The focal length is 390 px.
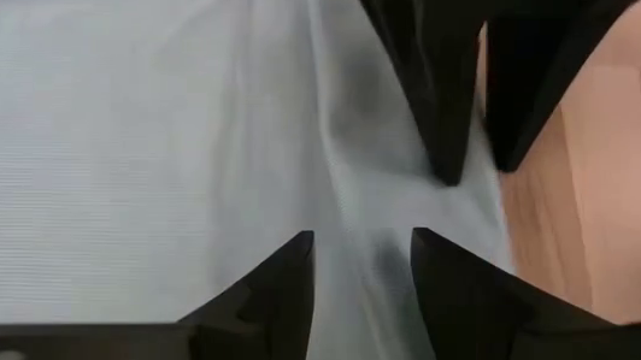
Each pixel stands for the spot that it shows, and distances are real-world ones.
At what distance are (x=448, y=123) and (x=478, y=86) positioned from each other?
0.140ft

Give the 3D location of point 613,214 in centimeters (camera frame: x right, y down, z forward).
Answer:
(10.5, 1.2, 13.7)

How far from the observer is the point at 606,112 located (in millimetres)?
151

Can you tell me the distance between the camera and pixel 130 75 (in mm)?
164

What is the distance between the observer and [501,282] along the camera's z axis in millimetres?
71

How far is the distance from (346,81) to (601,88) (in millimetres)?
103

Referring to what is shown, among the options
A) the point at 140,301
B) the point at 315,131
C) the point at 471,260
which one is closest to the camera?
the point at 471,260

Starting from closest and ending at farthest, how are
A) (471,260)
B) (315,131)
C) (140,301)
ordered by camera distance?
(471,260) → (140,301) → (315,131)

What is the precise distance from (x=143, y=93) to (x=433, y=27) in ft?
0.392

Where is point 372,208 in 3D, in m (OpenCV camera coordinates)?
(0.019, 0.010, 0.141)

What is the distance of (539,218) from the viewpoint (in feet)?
0.451

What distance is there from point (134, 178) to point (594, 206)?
0.168 metres

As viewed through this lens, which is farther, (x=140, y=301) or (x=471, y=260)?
(x=140, y=301)

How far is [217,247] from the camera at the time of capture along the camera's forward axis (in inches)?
5.32

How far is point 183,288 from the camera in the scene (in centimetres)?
13.1

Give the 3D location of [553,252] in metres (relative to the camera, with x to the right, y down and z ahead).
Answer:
(0.081, 0.025, 0.133)

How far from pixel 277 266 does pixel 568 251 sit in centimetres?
10.9

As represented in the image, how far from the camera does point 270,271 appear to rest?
0.077m

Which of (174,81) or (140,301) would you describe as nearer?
(140,301)

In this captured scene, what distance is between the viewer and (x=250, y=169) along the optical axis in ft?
0.484

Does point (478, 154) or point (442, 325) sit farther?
point (478, 154)

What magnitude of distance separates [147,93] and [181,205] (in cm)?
5.3

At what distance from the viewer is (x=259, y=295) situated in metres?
0.067
